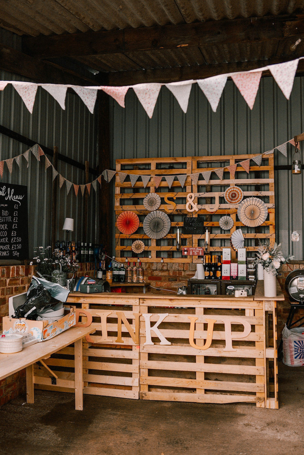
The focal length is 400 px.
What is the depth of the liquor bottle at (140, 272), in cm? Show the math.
Endpoints: (140, 262), (140, 282)
Physical span: about 35.0 cm
Span in pixels = 282 - 262 = 20 px
Depth = focal length * physical span / span in pixels = 400 * 35.0 / 20 = 700.0 cm
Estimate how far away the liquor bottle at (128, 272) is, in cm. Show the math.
Endpoints: (128, 261), (128, 282)
Physical span: about 36.3 cm
Span in pixels = 282 - 261 = 21 px
Depth = focal length * physical span / span in pixels = 400 * 36.3 / 21 = 691.4 cm
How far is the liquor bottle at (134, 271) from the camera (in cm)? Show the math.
Endpoints: (134, 262), (134, 282)
Physical span: about 35.3 cm
Span in pixels = 282 - 262 = 20 px
Depth = focal length * physical span / span in pixels = 400 * 35.3 / 20 = 706.0 cm
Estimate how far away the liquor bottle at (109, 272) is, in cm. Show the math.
Endpoints: (110, 262), (110, 282)
Physical span: about 32.4 cm
Span in pixels = 282 - 262 = 20 px
Depth = focal length * physical span / span in pixels = 400 * 32.4 / 20 = 648.0 cm
